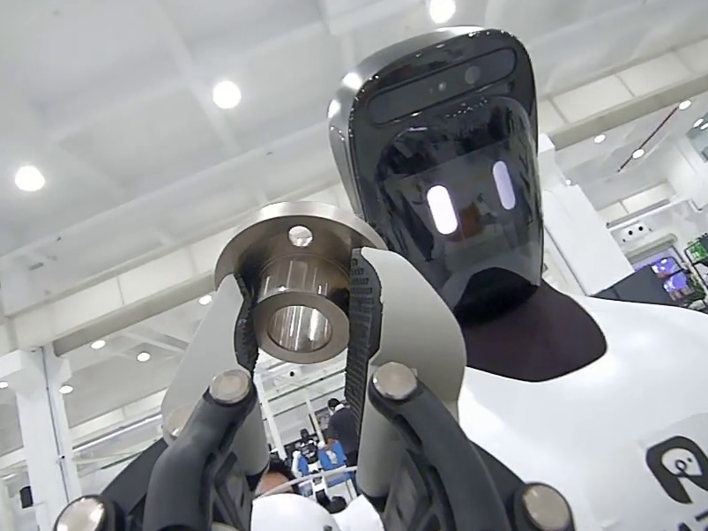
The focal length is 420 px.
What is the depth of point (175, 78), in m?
3.508
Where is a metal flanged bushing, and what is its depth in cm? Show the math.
Position in the image: (292, 253)
Opposite edges: (264, 351), (319, 203)
Apparent size = √((319 − 264)² + (351 − 203)²) = 158 px
Physical size ≈ 4.9 cm
Depth = focal length × physical size ÷ apparent size = 420 × 4.9 ÷ 158 = 13.0 cm
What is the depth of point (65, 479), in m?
4.883
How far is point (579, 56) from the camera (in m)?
4.496
